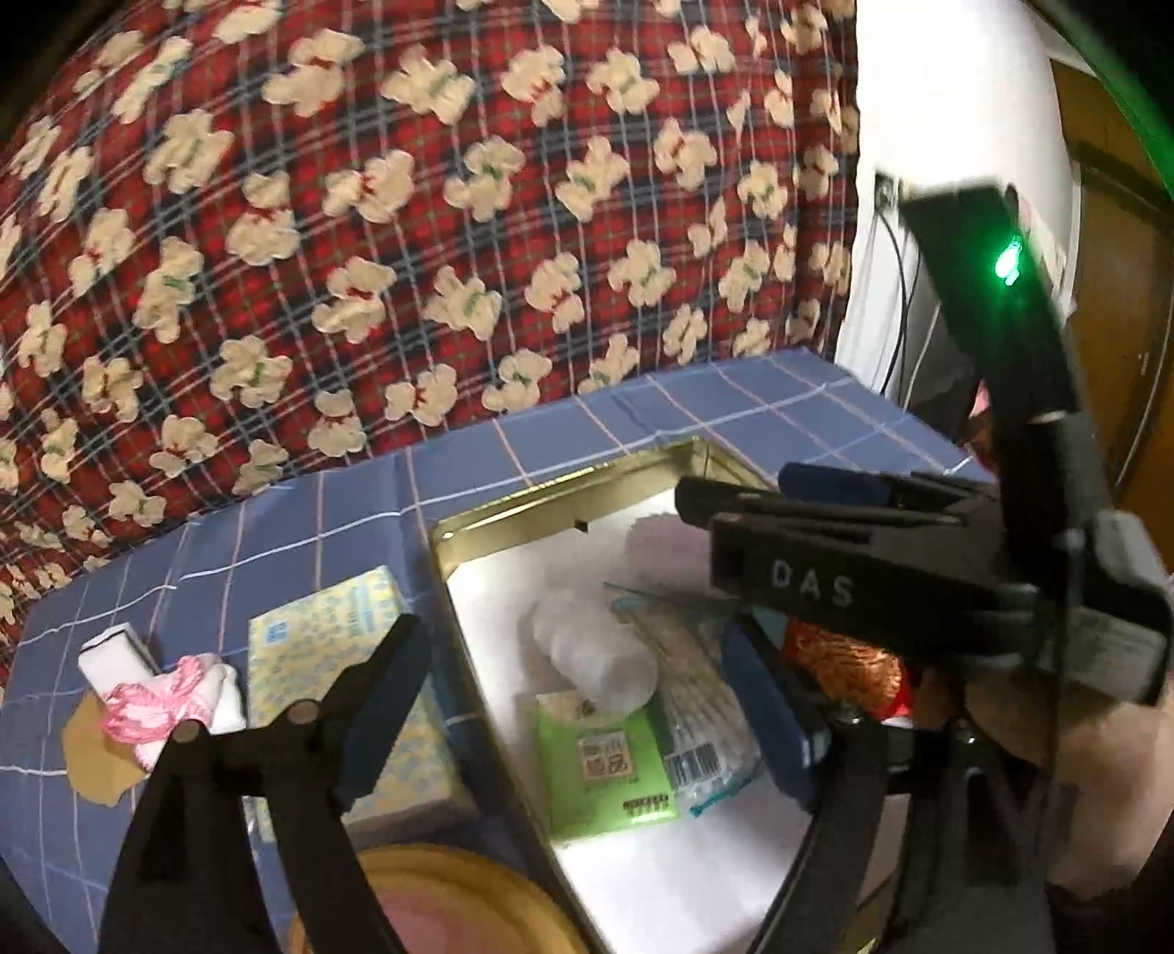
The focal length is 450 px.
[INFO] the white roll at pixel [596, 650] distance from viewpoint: 17 centimetres
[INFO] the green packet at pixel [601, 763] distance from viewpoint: 16 centimetres
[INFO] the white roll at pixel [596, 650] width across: 3 centimetres
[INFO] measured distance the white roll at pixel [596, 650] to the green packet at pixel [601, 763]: 5 centimetres
